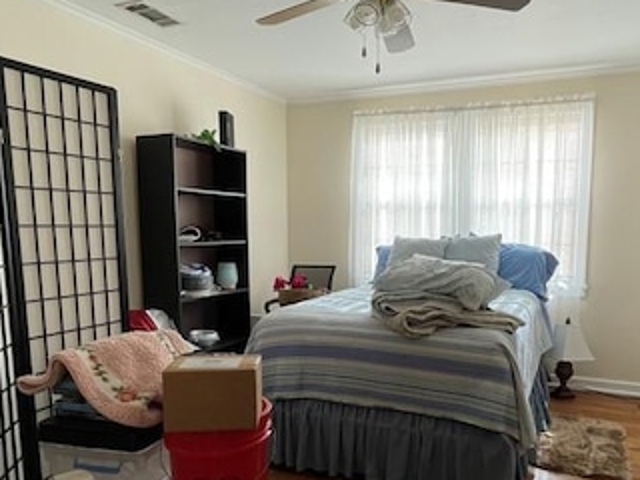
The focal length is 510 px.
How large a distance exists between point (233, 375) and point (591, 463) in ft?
7.27

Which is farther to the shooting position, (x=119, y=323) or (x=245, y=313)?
(x=245, y=313)

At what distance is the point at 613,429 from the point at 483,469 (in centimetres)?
142

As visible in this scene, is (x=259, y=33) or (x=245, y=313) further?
(x=245, y=313)

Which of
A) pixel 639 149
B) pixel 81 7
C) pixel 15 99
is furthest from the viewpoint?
pixel 639 149

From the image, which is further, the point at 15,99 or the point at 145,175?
the point at 145,175

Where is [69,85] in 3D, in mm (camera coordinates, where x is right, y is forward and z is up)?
(-1037, 2334, 630)

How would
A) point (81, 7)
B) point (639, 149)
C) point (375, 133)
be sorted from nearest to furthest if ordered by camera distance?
point (81, 7) < point (639, 149) < point (375, 133)

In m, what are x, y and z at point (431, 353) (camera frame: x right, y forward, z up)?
(0.51, 2.26, -0.52)

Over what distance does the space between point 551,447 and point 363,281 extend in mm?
2209

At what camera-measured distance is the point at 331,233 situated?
15.7 feet

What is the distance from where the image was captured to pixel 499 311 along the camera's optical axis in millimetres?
2553

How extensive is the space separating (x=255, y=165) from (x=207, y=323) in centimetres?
144

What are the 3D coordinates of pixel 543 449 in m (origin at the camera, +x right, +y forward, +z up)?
(1.28, 2.72, -1.19)

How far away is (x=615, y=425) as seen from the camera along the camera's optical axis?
3.05m

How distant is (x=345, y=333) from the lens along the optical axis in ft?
8.12

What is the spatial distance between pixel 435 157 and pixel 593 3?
174 centimetres

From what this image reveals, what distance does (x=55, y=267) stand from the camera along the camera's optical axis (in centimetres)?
229

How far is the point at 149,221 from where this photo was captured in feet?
10.8

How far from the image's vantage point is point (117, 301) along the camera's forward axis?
2.54 m

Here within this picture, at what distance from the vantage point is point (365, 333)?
2.44 meters

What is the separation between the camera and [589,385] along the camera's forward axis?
3.77 m

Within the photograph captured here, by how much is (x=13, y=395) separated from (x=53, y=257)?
0.64 metres
